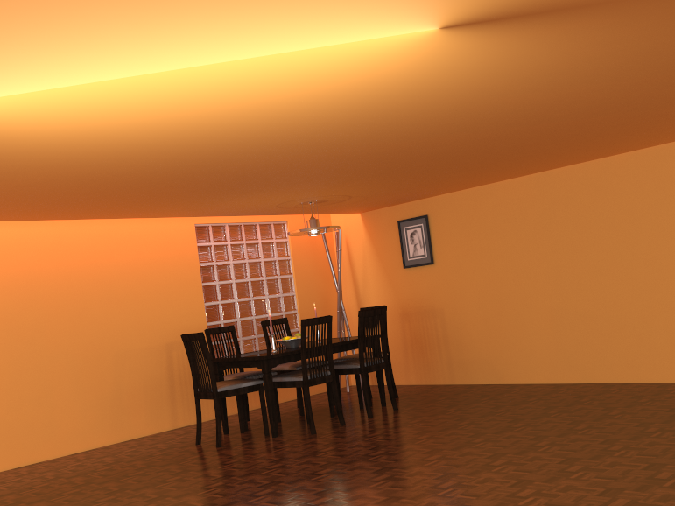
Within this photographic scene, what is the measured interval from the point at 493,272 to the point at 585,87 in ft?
10.8

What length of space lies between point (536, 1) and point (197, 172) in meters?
2.51

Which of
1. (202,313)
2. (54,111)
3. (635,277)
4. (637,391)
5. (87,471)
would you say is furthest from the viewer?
(202,313)

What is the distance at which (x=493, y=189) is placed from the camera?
6597 mm

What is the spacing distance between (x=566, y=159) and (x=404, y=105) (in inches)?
107

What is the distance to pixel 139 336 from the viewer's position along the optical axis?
6.33 metres

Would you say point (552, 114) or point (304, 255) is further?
point (304, 255)

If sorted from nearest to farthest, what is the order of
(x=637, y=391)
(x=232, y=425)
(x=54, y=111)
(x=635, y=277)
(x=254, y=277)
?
1. (x=54, y=111)
2. (x=637, y=391)
3. (x=635, y=277)
4. (x=232, y=425)
5. (x=254, y=277)

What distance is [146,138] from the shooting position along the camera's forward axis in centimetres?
341

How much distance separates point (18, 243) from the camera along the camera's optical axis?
5.75 metres

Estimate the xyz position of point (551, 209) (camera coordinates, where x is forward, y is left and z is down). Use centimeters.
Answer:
(622, -171, -35)

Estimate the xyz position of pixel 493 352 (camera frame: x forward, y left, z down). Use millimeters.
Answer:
(6674, -1348, 860)

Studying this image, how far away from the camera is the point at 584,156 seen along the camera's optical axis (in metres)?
5.66

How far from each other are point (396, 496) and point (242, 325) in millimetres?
3821

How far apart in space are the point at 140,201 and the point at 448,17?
130 inches

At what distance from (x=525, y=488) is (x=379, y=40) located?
2016mm

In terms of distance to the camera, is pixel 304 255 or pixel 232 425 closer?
pixel 232 425

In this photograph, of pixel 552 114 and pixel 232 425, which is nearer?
pixel 552 114

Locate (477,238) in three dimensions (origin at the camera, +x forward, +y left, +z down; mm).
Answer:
(6734, -1216, -124)

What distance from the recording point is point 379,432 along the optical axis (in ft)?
16.8

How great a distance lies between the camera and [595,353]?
5995 mm

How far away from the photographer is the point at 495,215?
6596 millimetres

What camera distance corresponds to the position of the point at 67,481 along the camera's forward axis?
4773 millimetres
